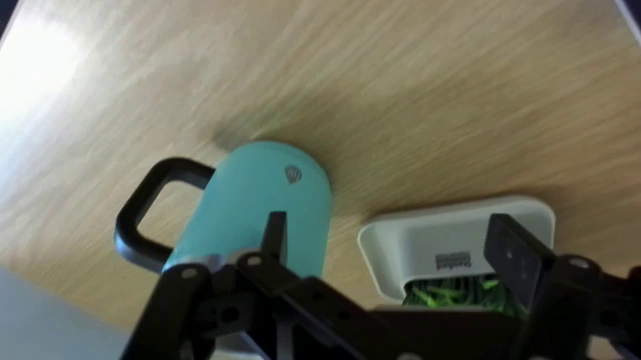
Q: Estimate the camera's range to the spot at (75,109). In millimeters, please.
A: 265 mm
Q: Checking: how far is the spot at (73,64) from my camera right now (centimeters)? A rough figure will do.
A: 24 cm
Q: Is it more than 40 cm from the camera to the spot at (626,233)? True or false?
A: false
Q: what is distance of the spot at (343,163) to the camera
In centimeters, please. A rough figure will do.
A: 26 cm
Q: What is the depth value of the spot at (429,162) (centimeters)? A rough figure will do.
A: 25 cm
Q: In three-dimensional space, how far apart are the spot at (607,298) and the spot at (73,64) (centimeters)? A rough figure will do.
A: 30 cm
